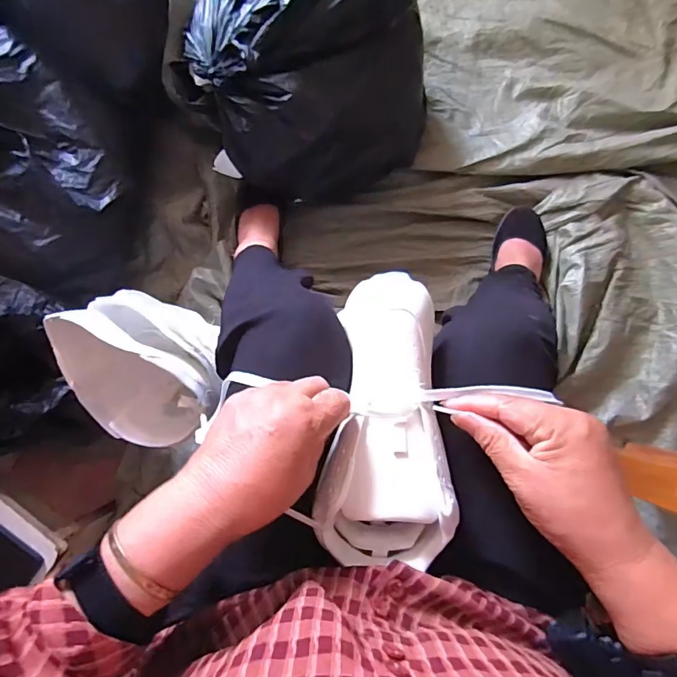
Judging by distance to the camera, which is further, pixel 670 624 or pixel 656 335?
pixel 656 335

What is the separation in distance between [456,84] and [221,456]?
2.874 ft

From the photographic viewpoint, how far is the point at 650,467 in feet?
1.637

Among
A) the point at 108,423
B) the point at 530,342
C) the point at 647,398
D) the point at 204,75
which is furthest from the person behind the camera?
the point at 647,398

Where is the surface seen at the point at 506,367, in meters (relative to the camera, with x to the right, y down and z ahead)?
(0.135, 0.026, 0.376)

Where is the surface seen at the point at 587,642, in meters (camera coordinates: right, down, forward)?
(0.167, 0.207, 0.308)

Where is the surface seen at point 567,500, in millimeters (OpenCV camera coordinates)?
(140, 101, 283)

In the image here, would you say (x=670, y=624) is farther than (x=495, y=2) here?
No

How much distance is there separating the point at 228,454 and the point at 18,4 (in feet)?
2.452

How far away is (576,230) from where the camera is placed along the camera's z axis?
0.838 metres

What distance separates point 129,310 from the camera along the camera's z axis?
0.555 m

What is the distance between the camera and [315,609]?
0.845 ft

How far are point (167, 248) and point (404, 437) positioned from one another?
27.88 inches

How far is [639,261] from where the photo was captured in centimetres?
85.2

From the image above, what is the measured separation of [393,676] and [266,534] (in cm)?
18.2

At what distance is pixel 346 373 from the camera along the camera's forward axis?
39.7 centimetres

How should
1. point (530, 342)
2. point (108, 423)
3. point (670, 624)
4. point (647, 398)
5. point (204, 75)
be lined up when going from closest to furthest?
point (670, 624) < point (530, 342) < point (108, 423) < point (204, 75) < point (647, 398)

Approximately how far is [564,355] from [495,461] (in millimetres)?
560

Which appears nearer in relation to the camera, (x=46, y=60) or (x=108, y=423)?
(x=108, y=423)

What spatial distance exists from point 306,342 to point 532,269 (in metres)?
0.541

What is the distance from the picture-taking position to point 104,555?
0.252 m

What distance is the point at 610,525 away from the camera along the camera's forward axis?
27.6 cm

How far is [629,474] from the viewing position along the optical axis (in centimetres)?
52.0
